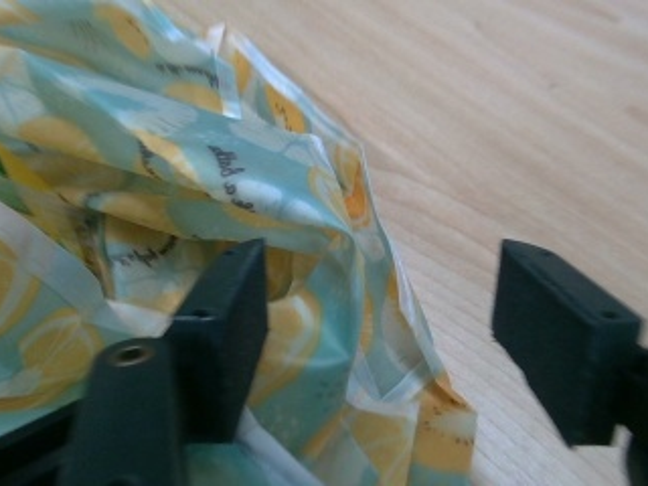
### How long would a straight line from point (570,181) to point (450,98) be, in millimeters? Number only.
70

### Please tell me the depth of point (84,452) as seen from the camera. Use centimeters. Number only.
5.0

